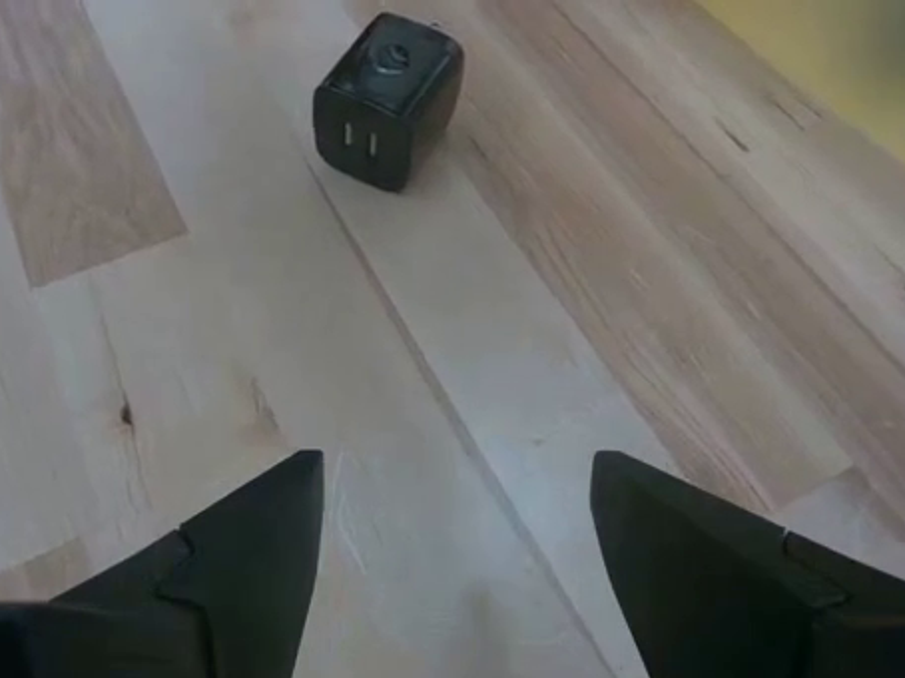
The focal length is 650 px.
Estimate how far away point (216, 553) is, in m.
0.068
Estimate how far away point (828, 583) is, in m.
0.063
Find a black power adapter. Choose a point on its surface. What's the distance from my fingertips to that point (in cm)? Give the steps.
Where the fingertips would meet: pixel (462, 472), depth: about 10.9 cm
Black power adapter: pixel (385, 98), depth: about 17.9 cm
Ahead = object depth - fingertip depth = 17.9 - 10.9 = 7.0 cm
Right of the fingertips: about -1.4 cm
Down from the fingertips: about -9.2 cm
Distance = sqrt(ahead^2 + right^2 + down^2) = sqrt(7.0^2 + (-1.4)^2 + (-9.2)^2) = 11.6 cm
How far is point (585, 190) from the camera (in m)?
0.208
